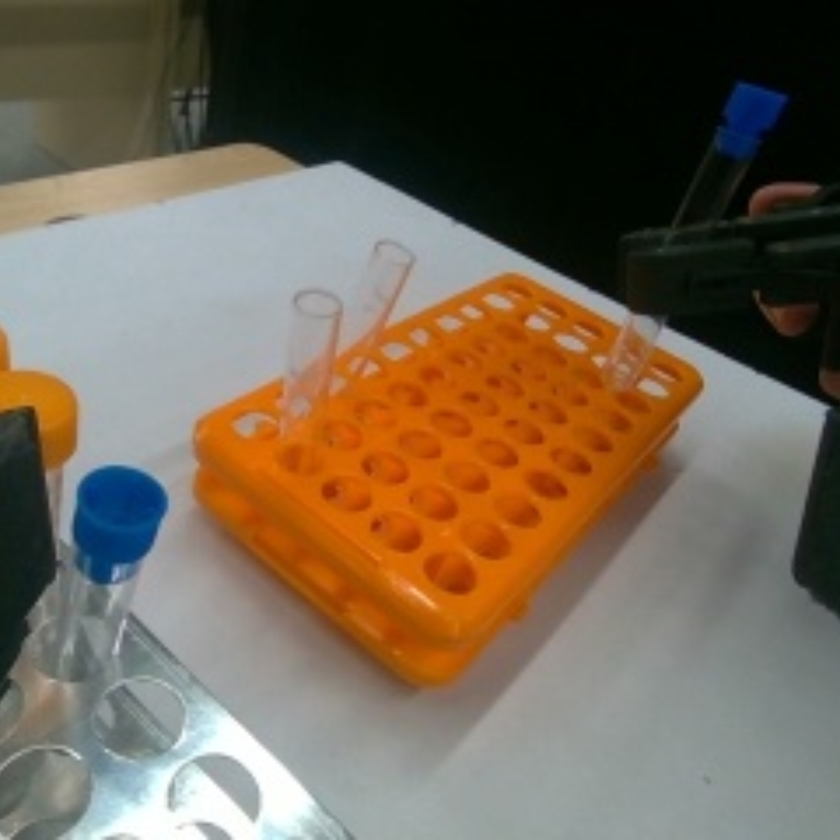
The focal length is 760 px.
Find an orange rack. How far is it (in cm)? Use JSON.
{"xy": [418, 512], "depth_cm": 27.6}
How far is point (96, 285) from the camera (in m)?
0.426
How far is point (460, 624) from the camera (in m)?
0.231
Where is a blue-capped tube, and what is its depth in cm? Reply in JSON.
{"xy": [754, 110], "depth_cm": 24.1}
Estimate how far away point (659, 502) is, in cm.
37.4
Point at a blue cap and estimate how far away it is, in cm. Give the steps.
Location: (117, 498)
Edges: (120, 467), (120, 579)
Size in the image = 579 - 467 = 112 px
Actual size ≈ 2.2 cm
Distance = focal length · actual size / size in the image = 760 · 2.2 / 112 = 14.9 cm
